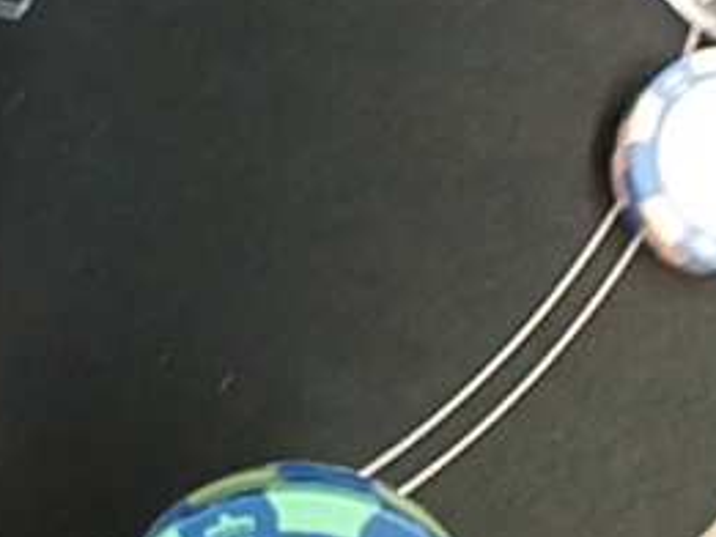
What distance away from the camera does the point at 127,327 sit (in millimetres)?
168

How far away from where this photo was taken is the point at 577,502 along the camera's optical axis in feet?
0.53

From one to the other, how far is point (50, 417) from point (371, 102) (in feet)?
0.28

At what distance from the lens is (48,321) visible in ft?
0.55

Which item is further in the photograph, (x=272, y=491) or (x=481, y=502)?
(x=481, y=502)

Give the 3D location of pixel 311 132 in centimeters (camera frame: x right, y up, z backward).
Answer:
(-0.9, 2.5, -16.9)

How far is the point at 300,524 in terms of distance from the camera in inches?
3.37

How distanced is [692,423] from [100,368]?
4.32 inches

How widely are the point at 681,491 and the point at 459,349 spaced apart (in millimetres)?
50

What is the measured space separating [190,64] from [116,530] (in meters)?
0.09

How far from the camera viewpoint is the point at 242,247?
0.17 m

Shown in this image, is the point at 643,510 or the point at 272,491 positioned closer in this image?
the point at 272,491

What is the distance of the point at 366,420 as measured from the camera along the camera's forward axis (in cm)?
16.5

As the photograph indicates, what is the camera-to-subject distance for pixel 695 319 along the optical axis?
163 mm

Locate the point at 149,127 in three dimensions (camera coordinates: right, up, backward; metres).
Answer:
(-0.040, 0.027, -0.170)

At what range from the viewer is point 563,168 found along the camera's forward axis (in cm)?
16.6

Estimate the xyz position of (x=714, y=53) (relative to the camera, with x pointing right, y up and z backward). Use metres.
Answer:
(0.066, 0.038, -0.157)

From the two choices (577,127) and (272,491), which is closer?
(272,491)

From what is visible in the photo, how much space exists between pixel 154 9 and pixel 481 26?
64 millimetres

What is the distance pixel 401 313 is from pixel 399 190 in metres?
0.02

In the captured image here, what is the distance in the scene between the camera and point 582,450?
16.3 cm
